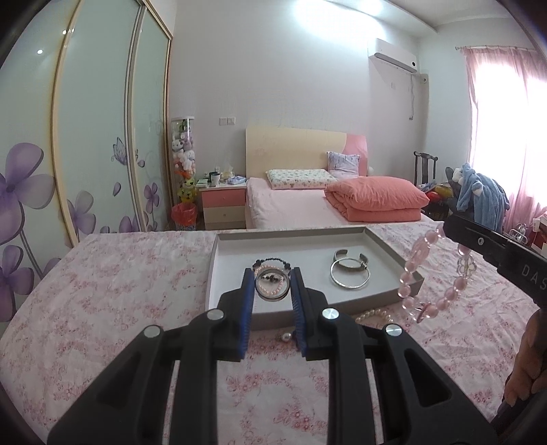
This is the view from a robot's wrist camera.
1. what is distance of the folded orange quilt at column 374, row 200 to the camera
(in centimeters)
123.0 cm
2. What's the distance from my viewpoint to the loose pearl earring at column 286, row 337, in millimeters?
221 mm
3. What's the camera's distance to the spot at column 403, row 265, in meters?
0.315 m
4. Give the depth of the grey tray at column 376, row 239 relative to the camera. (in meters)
0.403 m
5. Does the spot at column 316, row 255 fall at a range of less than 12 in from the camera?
no
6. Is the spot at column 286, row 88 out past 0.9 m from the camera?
yes
